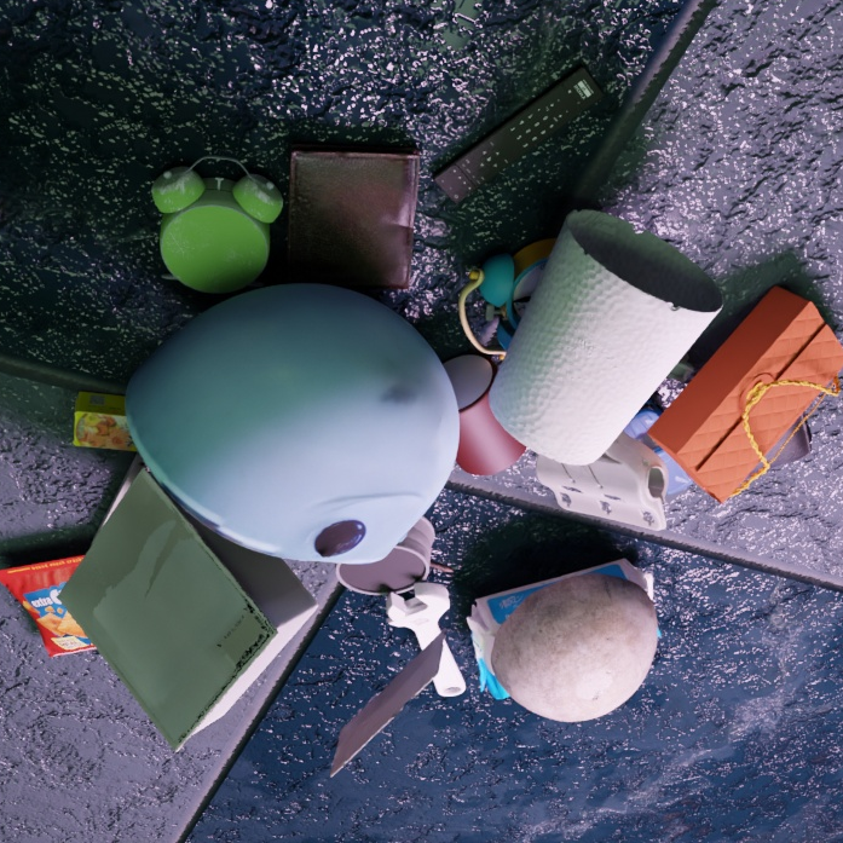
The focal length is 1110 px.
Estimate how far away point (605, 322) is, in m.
0.795
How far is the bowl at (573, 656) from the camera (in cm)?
112.0
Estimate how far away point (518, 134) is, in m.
0.830
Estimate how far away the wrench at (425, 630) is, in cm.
119.1
